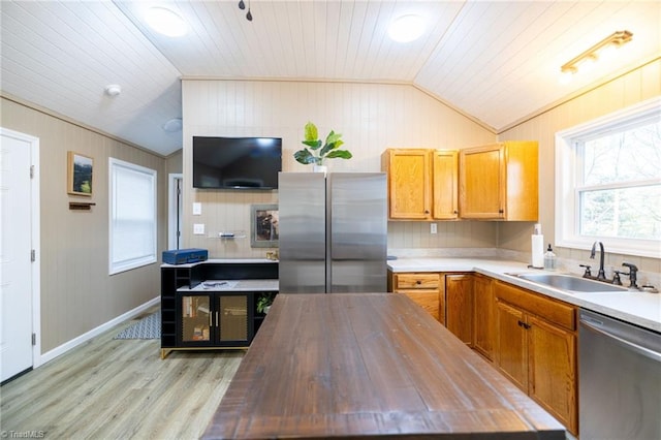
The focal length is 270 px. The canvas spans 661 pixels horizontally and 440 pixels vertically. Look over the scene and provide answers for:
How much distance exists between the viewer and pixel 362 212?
2557mm

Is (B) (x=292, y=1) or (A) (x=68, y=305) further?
(A) (x=68, y=305)

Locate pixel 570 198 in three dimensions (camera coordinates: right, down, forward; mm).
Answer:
(2192, -193, 2422)

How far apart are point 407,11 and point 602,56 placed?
1450 millimetres

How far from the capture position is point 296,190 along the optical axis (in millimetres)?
2541

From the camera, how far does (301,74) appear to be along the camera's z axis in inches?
122

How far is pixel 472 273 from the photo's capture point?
2611 millimetres

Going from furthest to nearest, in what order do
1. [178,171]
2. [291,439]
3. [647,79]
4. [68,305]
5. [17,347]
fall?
[178,171] > [68,305] > [17,347] > [647,79] > [291,439]

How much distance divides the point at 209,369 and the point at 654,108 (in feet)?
13.1

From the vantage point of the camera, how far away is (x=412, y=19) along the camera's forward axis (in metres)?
2.15

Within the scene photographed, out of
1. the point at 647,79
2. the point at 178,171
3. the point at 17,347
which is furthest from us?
the point at 178,171

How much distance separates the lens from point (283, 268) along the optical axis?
2.55 meters

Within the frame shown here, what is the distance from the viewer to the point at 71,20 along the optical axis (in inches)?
79.7

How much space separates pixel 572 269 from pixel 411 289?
1.36 meters

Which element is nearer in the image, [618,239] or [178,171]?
[618,239]

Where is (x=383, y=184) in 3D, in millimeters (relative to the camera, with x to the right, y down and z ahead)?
(514, -344, 2564)

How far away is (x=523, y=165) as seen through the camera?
2660mm

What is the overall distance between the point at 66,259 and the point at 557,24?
489 cm

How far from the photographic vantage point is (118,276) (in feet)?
11.6

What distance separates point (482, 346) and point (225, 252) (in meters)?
2.85

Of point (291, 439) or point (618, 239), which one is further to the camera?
point (618, 239)

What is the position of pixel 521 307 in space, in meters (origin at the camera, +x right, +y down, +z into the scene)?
(1.43, 0.66, 2.00)

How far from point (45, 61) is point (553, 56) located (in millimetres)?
4144
